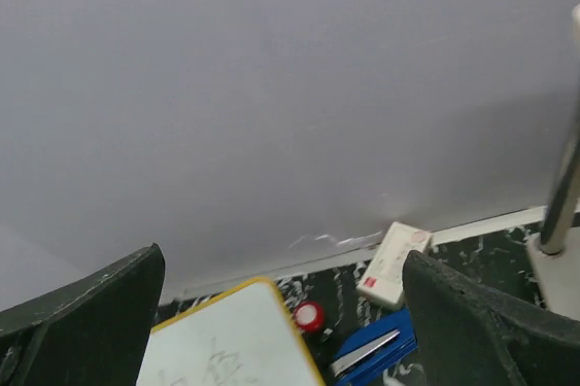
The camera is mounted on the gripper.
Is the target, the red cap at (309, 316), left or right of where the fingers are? right
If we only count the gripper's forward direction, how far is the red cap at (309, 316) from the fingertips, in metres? ~0.143 metres
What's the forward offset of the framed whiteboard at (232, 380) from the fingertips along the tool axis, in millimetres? ~63 millimetres
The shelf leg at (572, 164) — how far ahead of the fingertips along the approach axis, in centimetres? ~16.4 centimetres
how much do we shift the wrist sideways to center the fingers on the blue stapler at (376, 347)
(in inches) right by 4.3 inches
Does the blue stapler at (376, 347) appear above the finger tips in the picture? no
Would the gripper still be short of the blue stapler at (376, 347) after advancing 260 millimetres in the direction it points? no
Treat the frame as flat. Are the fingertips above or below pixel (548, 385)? above
